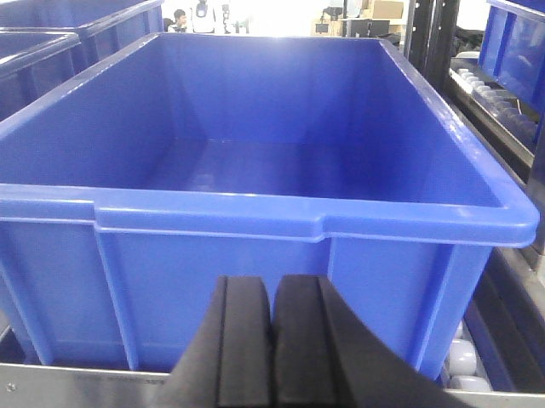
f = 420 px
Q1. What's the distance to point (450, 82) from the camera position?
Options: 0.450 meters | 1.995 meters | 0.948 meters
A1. 0.948 meters

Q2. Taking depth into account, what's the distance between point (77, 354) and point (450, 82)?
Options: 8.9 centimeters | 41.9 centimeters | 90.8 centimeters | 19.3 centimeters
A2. 90.8 centimeters

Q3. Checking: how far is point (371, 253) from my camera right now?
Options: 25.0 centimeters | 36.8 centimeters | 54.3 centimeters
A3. 25.0 centimeters

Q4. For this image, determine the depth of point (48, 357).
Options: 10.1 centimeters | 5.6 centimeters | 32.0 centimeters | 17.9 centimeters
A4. 32.0 centimeters

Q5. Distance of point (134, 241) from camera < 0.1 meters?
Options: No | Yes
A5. No

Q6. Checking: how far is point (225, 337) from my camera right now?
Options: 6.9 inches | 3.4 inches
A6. 3.4 inches

